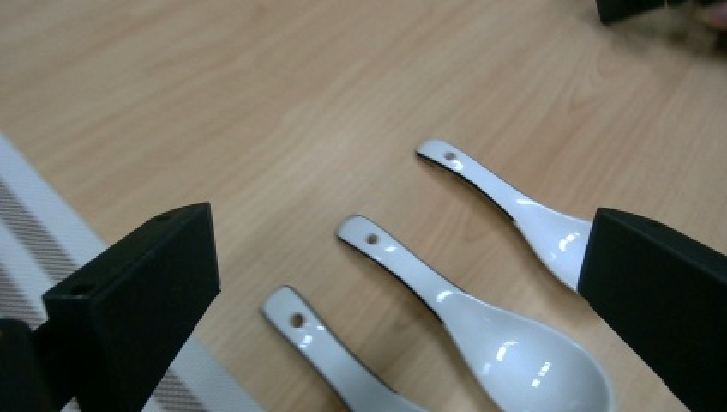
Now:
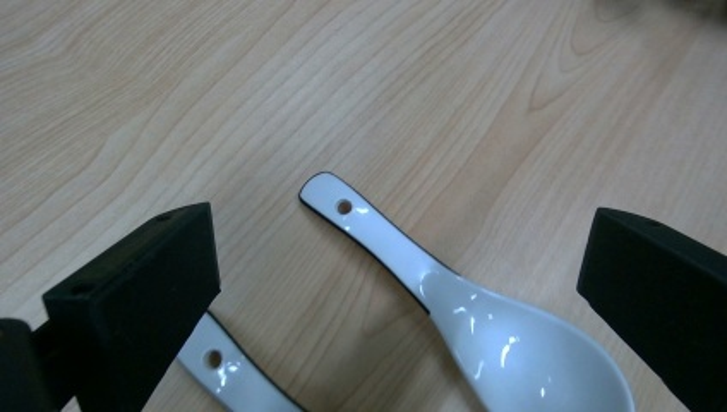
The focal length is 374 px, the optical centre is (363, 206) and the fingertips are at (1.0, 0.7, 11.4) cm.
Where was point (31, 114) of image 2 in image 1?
[236, 99]
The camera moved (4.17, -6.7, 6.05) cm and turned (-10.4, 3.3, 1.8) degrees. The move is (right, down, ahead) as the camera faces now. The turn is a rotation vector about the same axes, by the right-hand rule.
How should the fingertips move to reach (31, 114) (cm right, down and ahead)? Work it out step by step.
In image 1: (236, 99)
Lens distortion: small
With the camera's turn undone = (236, 99) rotated by (10.4, -3.3, -1.8) degrees = (196, 22)
Shift in x = 196 - 31 = 165 px
Pixels from centre = 196 - 363 = -167 px
Depth = (focal length * move right - pixels from centre * move ahead) / shift = (374 * 4.17 - (-167) * 6.05) / 165 = (1559.58 - (-1010.35)) / 165 = 2569.93 / 165 = 15.6 cm
Right of the camera ≈ -14.0 cm
Down from the camera ≈ -3.9 cm
From the fingertips = (right, down, depth) - fingertips = (-14.0, -3.9, 15.6) - (1.0, 0.7, 11.4) = (-15.0, -4.6, 4.2) cm
Between the fingers? no
